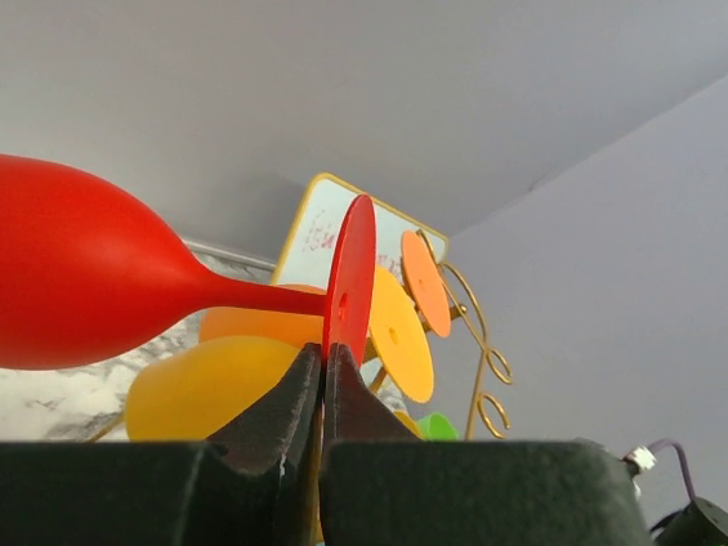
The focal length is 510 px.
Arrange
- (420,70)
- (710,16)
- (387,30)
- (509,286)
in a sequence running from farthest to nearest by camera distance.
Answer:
(509,286), (710,16), (420,70), (387,30)

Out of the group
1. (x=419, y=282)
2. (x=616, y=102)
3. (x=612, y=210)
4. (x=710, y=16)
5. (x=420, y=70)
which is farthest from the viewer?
(x=612, y=210)

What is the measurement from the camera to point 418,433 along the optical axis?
61.1cm

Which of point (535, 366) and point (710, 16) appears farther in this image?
point (535, 366)

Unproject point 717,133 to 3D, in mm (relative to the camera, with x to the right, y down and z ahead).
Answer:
(553, -219, 806)

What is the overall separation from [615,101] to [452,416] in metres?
0.593

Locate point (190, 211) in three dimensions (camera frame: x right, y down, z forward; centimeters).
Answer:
(-22.8, -8.0, 65.6)

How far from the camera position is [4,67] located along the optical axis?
0.405 meters

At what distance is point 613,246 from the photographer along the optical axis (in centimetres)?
85.5

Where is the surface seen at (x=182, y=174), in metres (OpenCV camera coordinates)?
(-0.213, -0.115, 0.587)

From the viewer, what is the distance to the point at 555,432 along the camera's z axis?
84.7 centimetres

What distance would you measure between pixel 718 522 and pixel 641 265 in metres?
0.483

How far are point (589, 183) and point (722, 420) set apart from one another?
425 millimetres

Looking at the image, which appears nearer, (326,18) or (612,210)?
(326,18)

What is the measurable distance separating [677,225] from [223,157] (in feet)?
2.291

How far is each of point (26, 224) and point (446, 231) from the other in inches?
35.01

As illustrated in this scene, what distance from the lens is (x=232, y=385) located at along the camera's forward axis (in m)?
0.273

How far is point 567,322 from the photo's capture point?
0.871 metres

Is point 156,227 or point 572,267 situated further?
point 572,267

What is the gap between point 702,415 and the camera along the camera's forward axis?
0.739m

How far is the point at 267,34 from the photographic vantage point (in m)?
0.459

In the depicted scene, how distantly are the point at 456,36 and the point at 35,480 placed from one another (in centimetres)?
58.0

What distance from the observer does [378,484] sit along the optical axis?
3.1cm
